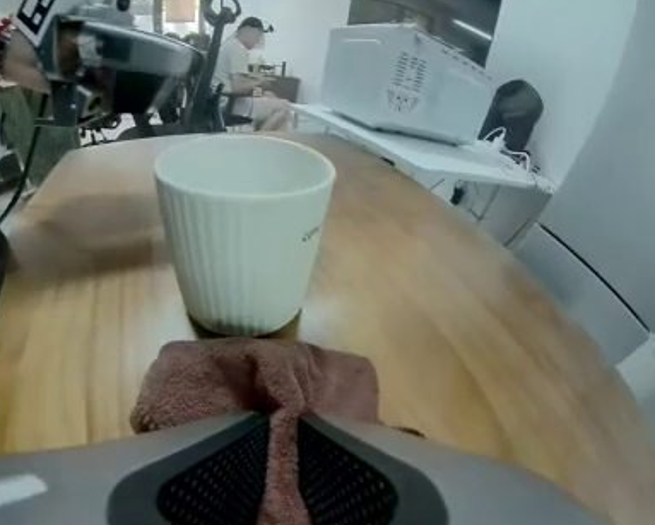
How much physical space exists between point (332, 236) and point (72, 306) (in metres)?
0.23

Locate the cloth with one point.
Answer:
[253, 377]

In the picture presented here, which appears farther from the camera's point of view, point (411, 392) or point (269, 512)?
point (411, 392)

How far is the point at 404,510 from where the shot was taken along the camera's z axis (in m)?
0.04

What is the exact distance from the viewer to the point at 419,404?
14.5cm

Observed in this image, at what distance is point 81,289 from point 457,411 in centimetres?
27.2

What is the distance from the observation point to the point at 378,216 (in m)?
0.32

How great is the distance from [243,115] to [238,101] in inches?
5.31

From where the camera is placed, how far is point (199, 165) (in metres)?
0.14

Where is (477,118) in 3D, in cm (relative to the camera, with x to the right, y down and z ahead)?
(48.7, -45.7, 74.3)

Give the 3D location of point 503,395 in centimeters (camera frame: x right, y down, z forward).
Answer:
(13.3, 9.3, 16.2)

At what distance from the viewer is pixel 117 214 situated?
0.685 ft

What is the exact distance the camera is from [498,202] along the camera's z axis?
131.5 centimetres

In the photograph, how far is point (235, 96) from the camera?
6.205 ft

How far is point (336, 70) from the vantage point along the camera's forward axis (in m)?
0.68

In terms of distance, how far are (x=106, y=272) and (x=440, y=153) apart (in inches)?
28.99

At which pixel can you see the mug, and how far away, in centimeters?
(240, 248), 10.9 centimeters

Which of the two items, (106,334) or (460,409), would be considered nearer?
(106,334)
